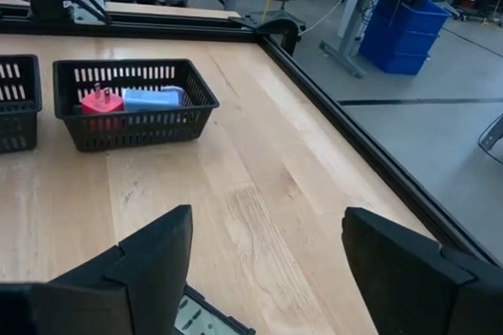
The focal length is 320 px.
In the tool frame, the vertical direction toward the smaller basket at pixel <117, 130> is down.
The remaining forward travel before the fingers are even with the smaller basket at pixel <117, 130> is 20.4cm.
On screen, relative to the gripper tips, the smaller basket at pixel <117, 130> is higher.
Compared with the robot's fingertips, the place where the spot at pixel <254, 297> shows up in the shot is lower.
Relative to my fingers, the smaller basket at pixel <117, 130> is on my left.
